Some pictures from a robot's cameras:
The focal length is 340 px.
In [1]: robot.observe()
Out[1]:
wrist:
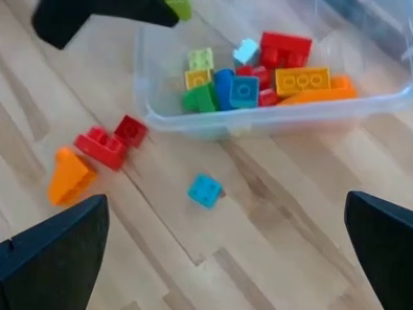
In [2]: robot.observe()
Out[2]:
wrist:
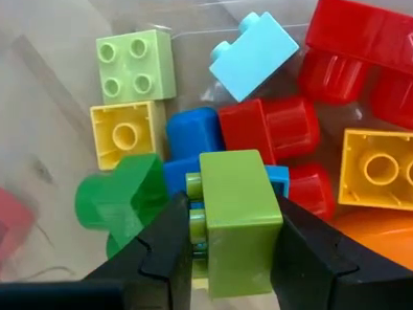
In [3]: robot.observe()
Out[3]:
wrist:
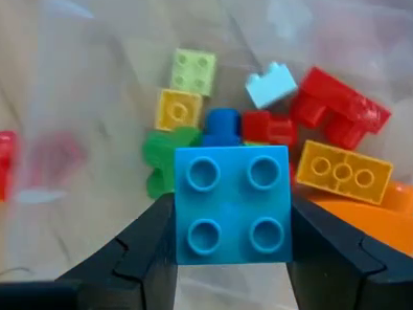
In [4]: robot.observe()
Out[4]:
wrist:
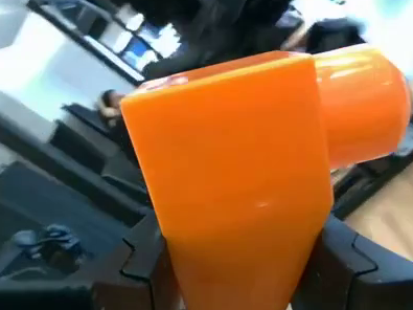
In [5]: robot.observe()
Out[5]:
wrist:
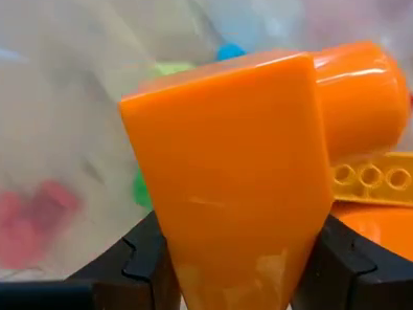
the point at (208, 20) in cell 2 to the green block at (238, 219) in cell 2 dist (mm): 119
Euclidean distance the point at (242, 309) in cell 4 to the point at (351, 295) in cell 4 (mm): 39
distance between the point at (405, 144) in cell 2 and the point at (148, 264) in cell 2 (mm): 121
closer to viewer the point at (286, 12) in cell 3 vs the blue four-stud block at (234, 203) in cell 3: blue four-stud block at (234, 203) in cell 3
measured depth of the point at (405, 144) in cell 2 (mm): 138
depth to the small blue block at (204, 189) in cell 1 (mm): 417
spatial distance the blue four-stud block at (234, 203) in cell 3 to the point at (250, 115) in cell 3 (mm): 164
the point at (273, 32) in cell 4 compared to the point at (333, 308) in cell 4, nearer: point at (333, 308) in cell 4
